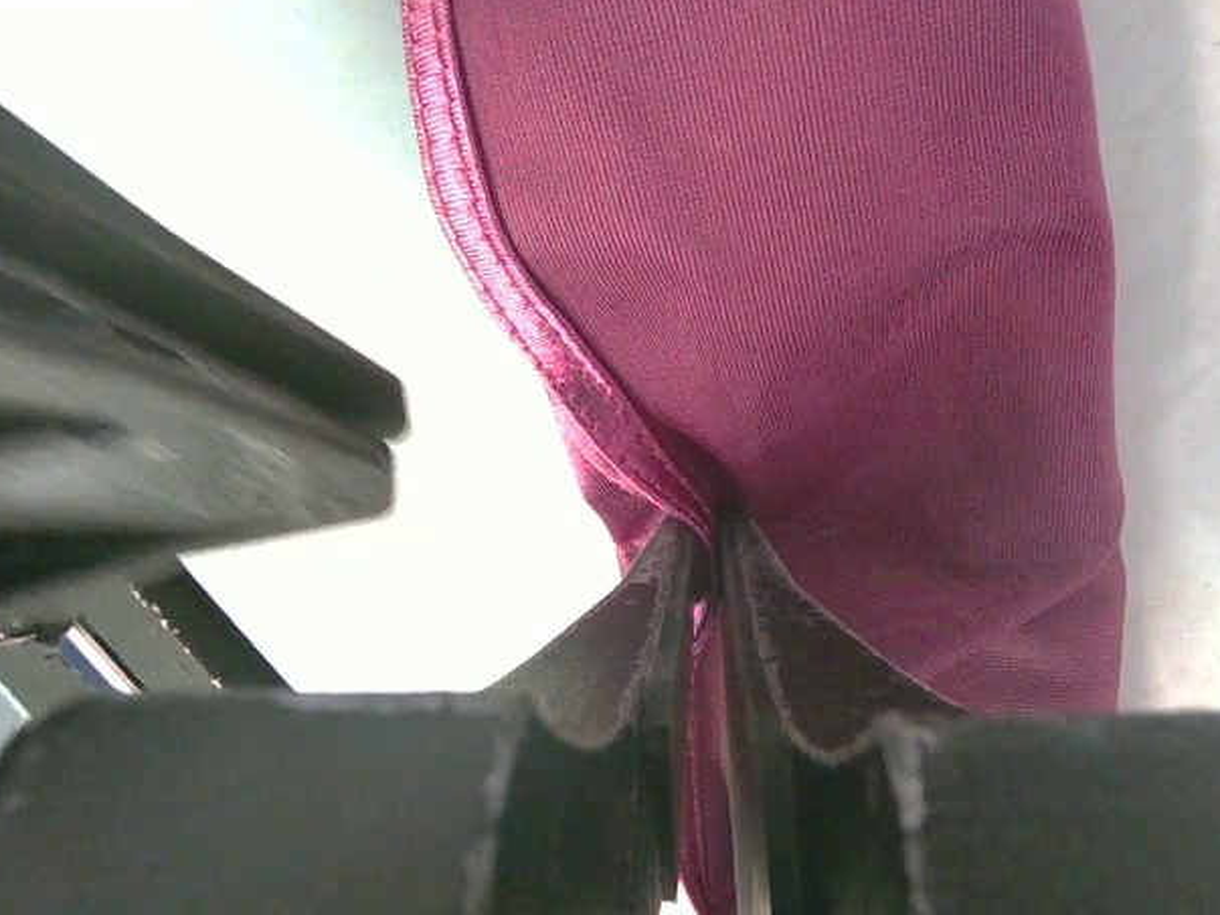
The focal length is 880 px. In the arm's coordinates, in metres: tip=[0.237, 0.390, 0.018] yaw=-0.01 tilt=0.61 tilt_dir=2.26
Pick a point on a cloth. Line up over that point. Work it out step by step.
Cloth: at (761, 134)
Where the gripper would land: (725, 509)
Gap right in the image ≈ 0.013 m
Gap up in the image ≈ 0.067 m
Image right, in the arm's axes = (cos(yaw), sin(yaw)) = (cos(-0.01), sin(-0.01)) = (1.000, -0.010)
Image up, in the arm's axes = (-sin(yaw), cos(yaw)) = (0.010, 1.000)
Move = gap right × image right + gap up × image up = 0.013 × (1.000, -0.010) + 0.067 × (0.010, 1.000) = (0.014, 0.067) m
New position = tip + move = (0.237, 0.390) + (0.014, 0.067) = (0.251, 0.457) m
Distance to move = √(0.014² + 0.067²) = 0.068 m
Lined up already (within 0.02 m)? 0.068 ≥ 0.02, so no
